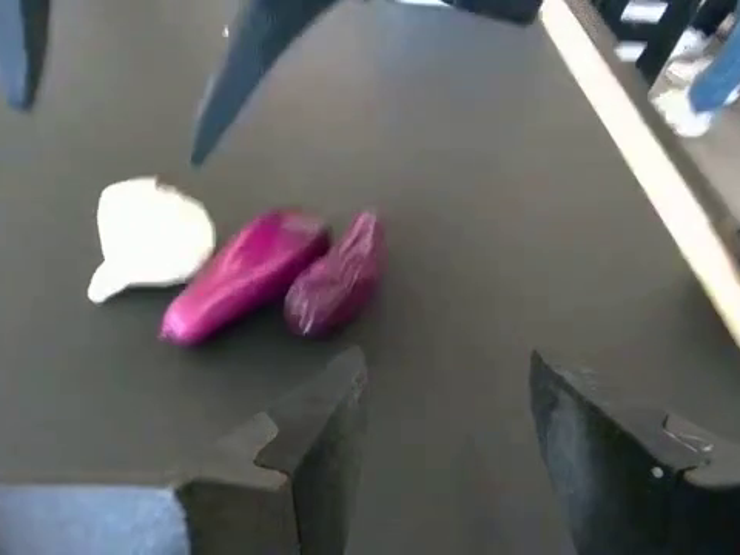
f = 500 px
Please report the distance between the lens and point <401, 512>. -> Approximately 0.134 m.
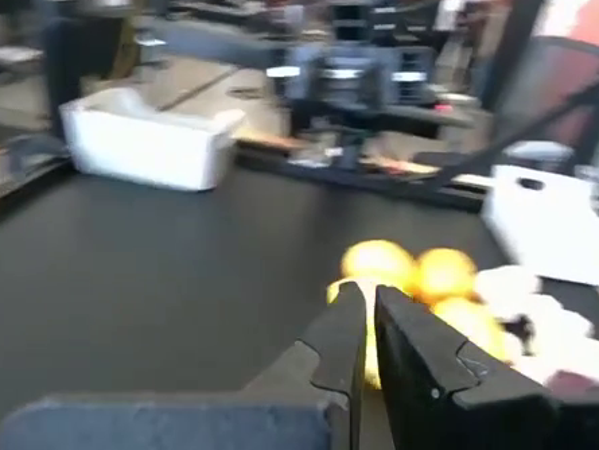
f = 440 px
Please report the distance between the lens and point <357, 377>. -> Approximately 0.066 m.
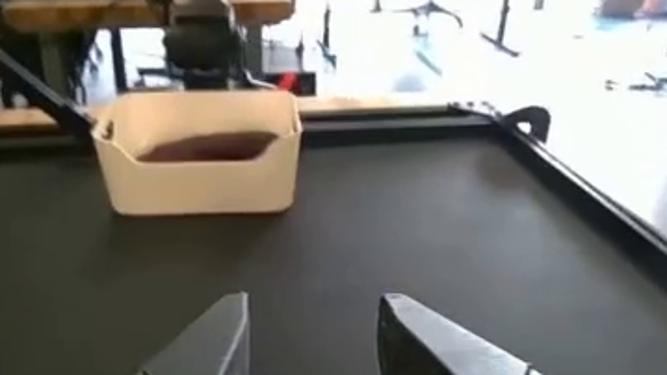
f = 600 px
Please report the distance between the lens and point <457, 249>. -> Approximately 0.566 m.
